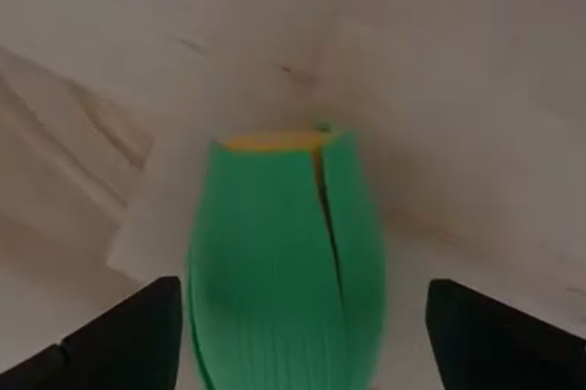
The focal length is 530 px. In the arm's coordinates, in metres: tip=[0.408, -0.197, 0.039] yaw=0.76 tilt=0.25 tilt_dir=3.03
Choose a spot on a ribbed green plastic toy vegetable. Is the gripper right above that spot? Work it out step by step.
Ribbed green plastic toy vegetable: at (285, 261)
Going straight down, the gripper lands at: (310, 296)
Gap right in the picture ≈ -0.005 m
Gap up in the picture ≈ 0.008 m
Picture right, in the arm's axes = (cos(yaw), sin(yaw)) = (cos(0.76), sin(0.76)) = (0.725, 0.689)
Picture up, in the arm's axes = (-sin(yaw), cos(yaw)) = (-0.689, 0.725)
Move = gap right * picture right + gap up * picture up = -0.005 * (0.725, 0.689) + 0.008 * (-0.689, 0.725) = (-0.009, 0.002) m
New position = tip + move = (0.408, -0.197) + (-0.009, 0.002) = (0.399, -0.195) m
Length of the move = sqrt((-0.009)^2 + 0.002^2) = 0.009 m
Lined up (within 0.02 m)? 0.009 < 0.02, so yes
